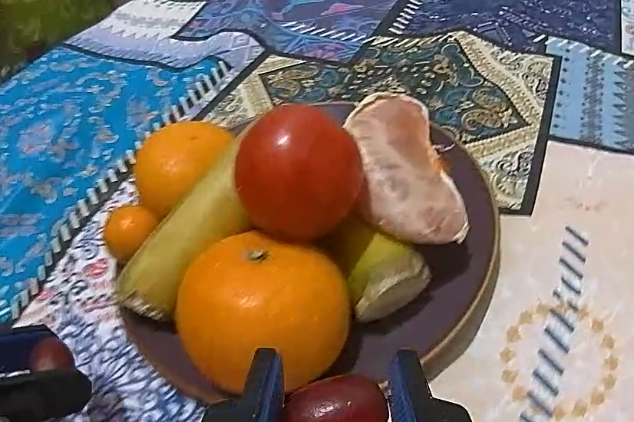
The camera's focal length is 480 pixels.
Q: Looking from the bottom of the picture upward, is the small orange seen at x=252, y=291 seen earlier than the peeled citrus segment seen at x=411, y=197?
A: Yes
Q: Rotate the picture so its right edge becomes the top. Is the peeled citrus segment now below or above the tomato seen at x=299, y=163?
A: Above
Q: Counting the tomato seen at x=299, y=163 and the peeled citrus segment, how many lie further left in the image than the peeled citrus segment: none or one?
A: One
